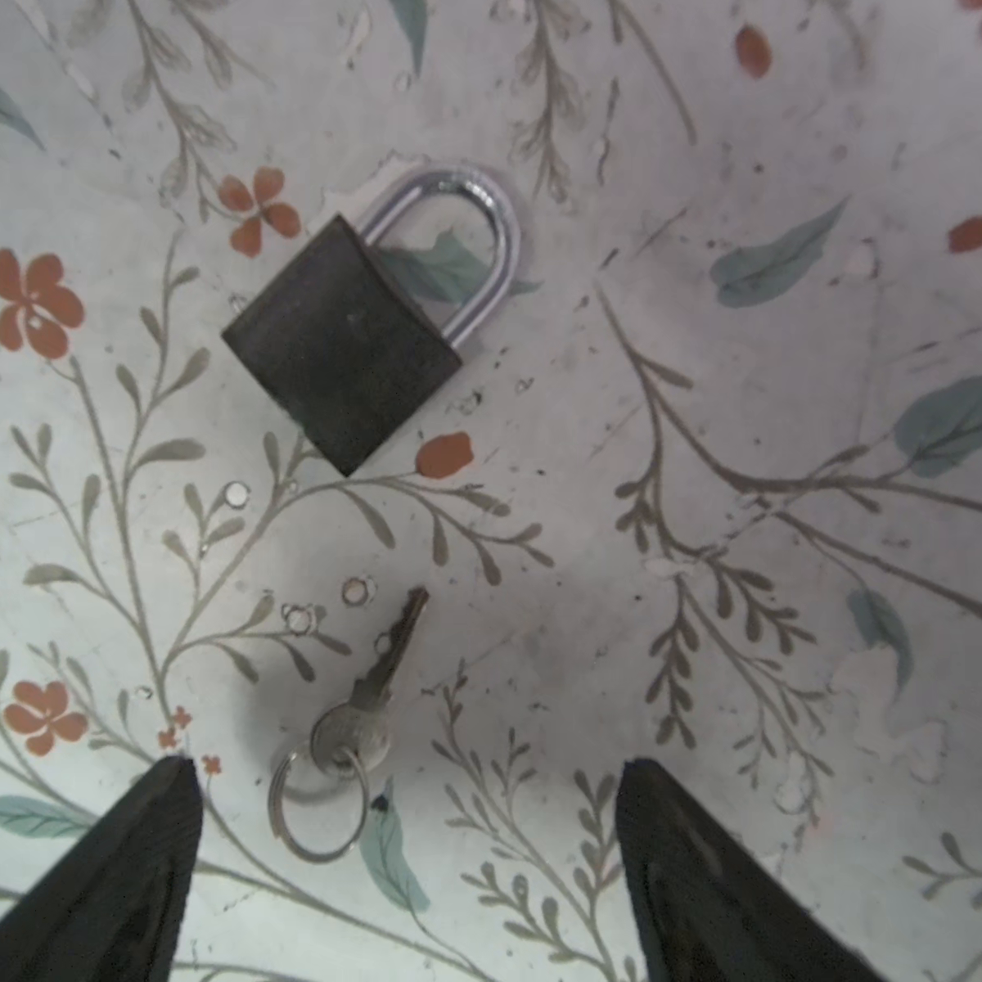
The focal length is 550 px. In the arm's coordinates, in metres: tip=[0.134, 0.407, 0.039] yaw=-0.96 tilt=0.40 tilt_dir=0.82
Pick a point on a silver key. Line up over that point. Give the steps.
Silver key: at (352, 727)
Spot straight below the gripper: (411, 737)
Gap right in the image ~ -0.012 m
Gap up in the image ~ 0.001 m
Image right, in the arm's axes = (cos(yaw), sin(yaw)) = (cos(-0.96), sin(-0.96)) = (0.574, -0.819)
Image up, in the arm's axes = (-sin(yaw), cos(yaw)) = (0.819, 0.574)
Move = gap right * image right + gap up * image up = -0.012 * (0.574, -0.819) + 0.001 * (0.819, 0.574) = (-0.006, 0.010) m
Goal = tip + move = (0.134, 0.407) + (-0.006, 0.010) = (0.128, 0.417) m
Length of the move = sqrt((-0.006)**2 + 0.010**2) = 0.012 m
Already lined up (within 0.02 m)? 0.012 < 0.02, so yes
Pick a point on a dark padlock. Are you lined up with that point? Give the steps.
Dark padlock: at (346, 353)
Spot straight below the gripper: (411, 737)
Gap right in the image ~ -0.010 m
Gap up in the image ~ 0.069 m
Image right, in the arm's axes = (cos(yaw), sin(yaw)) = (cos(-0.96), sin(-0.96)) = (0.574, -0.819)
Image up, in the arm's axes = (-sin(yaw), cos(yaw)) = (0.819, 0.574)
Move = gap right * image right + gap up * image up = -0.010 * (0.574, -0.819) + 0.069 * (0.819, 0.574) = (0.051, 0.048) m
Goal = tip + move = (0.134, 0.407) + (0.051, 0.048) = (0.185, 0.455) m
Length of the move = sqrt(0.051**2 + 0.048**2) = 0.070 m
Lined up (within 0.02 m)? 0.070 >= 0.02, so no
